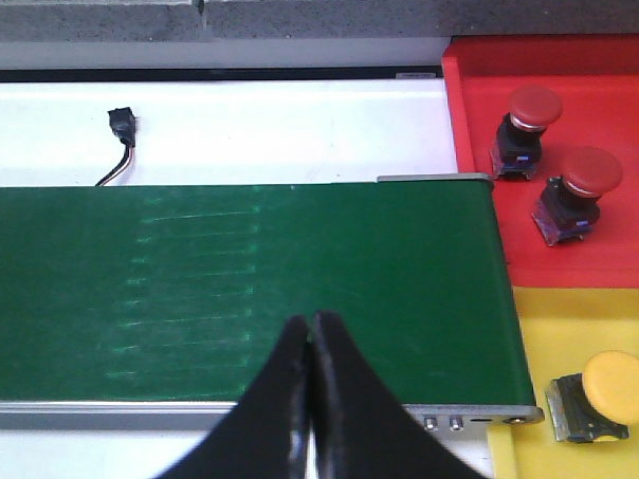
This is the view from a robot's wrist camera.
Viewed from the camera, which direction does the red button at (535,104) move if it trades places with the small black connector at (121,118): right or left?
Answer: Left.
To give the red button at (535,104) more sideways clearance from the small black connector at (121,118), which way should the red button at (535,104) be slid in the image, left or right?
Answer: Right.
